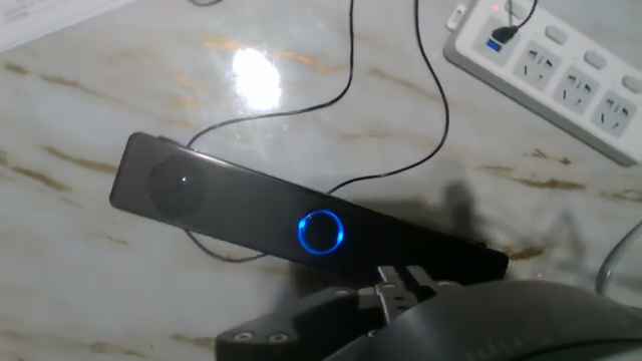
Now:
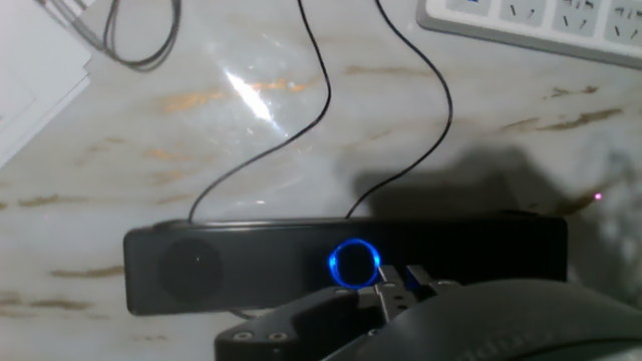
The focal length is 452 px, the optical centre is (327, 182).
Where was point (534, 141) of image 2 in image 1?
[504, 188]
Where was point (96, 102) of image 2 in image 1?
[143, 15]
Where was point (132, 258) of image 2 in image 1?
[130, 155]
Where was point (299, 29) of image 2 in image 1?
[342, 19]
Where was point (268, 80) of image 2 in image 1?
[300, 53]
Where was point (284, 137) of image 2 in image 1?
[295, 107]
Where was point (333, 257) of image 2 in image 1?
[304, 220]
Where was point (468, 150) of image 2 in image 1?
[448, 176]
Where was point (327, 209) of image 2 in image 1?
[310, 182]
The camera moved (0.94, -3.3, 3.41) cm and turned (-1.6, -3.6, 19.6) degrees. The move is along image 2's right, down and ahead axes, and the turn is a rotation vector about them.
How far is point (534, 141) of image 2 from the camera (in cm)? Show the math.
Same point in image 1: (504, 188)
Lens distortion: small
Corrected for the turn = (504, 188) rotated by (1.6, 3.6, -19.6) degrees = (527, 109)
Shift in y = 109 − 141 = -32 px
Pixels from centre = 109 − 182 = -73 px
Depth = (focal length × move down − pixels from centre × move ahead) ÷ shift = (452 × (-3.3) − (-73) × 3.41) ÷ (-32) = (-1491.6 − (-248.93)) ÷ (-32) = -1242.67 ÷ (-32) = 38.8 cm
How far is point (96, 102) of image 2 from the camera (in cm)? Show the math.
Same point in image 1: (143, 15)
Lens distortion: small
Corrected for the turn = (143, 15) rotated by (1.6, 3.6, -19.6) degrees = (127, 71)
Shift in x = 127 − 96 = 31 px
Pixels from centre = 127 − 327 = -200 px
Depth = (focal length × move right − pixels from centre × move ahead) ÷ shift = (452 × 0.94 − (-200) × 3.41) ÷ 31 = (424.88 − (-682)) ÷ 31 = 1106.88 ÷ 31 = 35.7 cm
